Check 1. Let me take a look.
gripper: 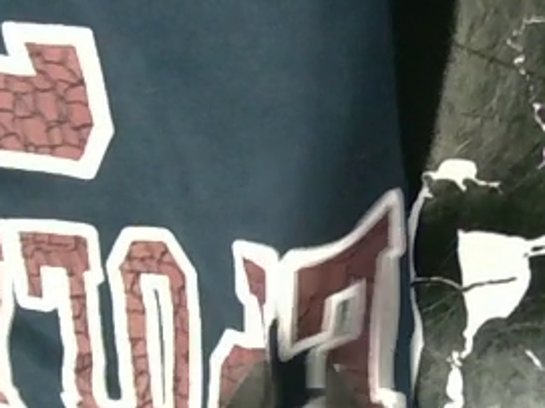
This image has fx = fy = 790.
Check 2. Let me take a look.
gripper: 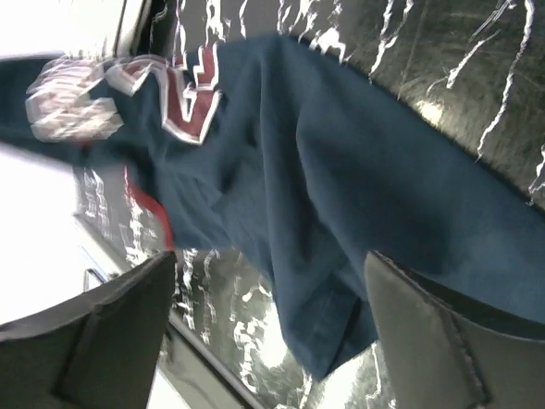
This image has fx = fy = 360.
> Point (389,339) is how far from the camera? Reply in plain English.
Judging by eye, point (389,339) is 114 mm from the camera.
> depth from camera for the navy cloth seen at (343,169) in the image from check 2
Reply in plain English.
The estimated depth of the navy cloth seen at (343,169) in the image from check 2 from the camera is 241 mm.
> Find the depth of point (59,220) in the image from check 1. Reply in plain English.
The camera sees point (59,220) in the image from check 1 at a depth of 169 mm.
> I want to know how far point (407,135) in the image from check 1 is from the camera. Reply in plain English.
The z-distance from the camera to point (407,135) in the image from check 1 is 137 mm.
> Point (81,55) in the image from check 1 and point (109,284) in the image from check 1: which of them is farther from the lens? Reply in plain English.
Comparing point (81,55) in the image from check 1 with point (109,284) in the image from check 1, the object at greater depth is point (109,284) in the image from check 1.
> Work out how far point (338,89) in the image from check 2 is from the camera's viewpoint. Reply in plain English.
From where the picture was taken, point (338,89) in the image from check 2 is about 246 mm away.
